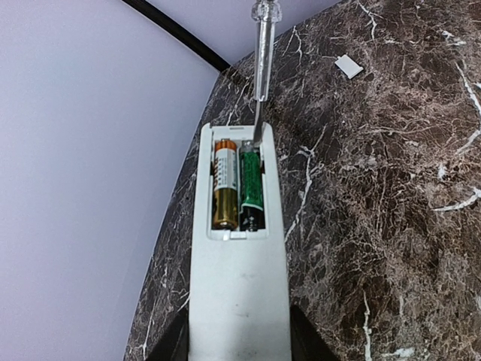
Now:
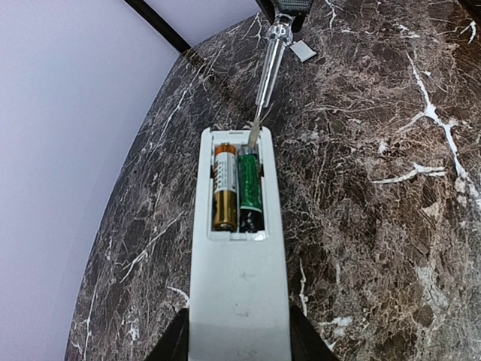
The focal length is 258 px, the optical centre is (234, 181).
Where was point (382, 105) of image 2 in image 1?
[438, 125]
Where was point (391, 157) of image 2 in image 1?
[451, 182]
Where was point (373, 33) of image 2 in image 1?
[418, 42]
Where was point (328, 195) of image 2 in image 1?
[390, 225]
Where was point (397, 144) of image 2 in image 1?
[456, 168]
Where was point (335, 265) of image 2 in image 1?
[398, 297]
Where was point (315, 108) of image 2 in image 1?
[370, 130]
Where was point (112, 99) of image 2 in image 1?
[156, 125]
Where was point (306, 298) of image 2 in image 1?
[369, 331]
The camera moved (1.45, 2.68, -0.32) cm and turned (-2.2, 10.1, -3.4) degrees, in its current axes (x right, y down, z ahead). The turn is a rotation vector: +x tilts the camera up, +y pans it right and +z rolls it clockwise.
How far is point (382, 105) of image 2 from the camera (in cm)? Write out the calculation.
Same point in image 1: (438, 125)
Lens distortion: too large to triangulate
Estimated depth: about 23.8 cm
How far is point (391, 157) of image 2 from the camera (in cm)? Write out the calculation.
Same point in image 1: (451, 182)
Lens distortion: too large to triangulate
Estimated depth: about 21.0 cm
